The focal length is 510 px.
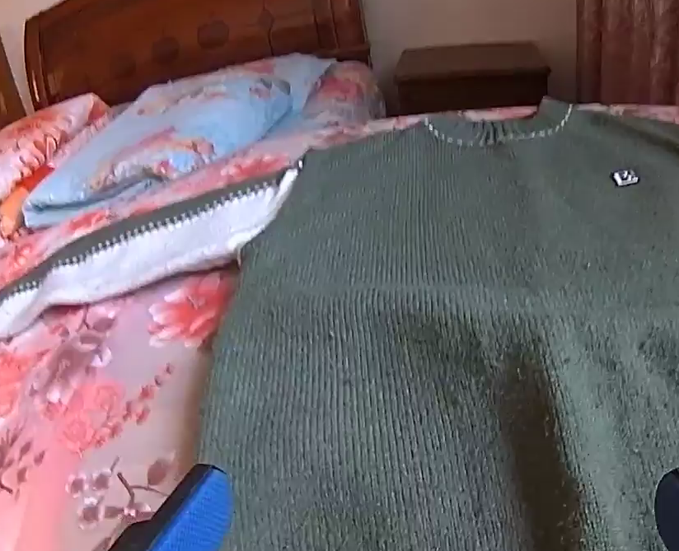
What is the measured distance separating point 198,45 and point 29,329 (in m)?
1.574

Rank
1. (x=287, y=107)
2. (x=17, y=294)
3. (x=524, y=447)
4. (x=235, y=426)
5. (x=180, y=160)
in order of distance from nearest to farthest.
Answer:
(x=524, y=447)
(x=235, y=426)
(x=17, y=294)
(x=180, y=160)
(x=287, y=107)

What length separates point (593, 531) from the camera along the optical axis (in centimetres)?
15.6

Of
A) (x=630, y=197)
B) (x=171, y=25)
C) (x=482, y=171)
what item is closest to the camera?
(x=630, y=197)

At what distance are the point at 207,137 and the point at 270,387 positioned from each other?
825mm

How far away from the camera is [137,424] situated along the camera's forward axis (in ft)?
0.950

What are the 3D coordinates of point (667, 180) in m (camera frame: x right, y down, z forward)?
(0.260, -0.083, 0.344)

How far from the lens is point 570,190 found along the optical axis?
36.2cm

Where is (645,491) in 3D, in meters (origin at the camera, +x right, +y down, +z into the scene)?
(0.126, 0.091, 0.171)

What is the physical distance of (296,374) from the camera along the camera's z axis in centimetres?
27.5

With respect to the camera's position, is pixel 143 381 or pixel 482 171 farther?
pixel 482 171

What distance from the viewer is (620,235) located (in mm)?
306

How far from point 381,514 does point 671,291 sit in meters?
0.212

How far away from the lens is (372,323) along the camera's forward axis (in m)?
0.290

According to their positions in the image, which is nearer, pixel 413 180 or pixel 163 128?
pixel 413 180

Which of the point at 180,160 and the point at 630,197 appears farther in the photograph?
the point at 180,160

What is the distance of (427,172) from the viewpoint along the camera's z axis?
0.424 metres

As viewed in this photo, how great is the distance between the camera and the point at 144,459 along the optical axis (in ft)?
0.876

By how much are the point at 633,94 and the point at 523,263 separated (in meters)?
1.062

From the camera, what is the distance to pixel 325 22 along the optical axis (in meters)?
1.600

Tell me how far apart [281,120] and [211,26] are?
722 millimetres

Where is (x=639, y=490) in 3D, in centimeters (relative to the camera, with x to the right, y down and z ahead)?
(12.4, 9.1, 17.2)

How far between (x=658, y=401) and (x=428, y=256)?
176 mm
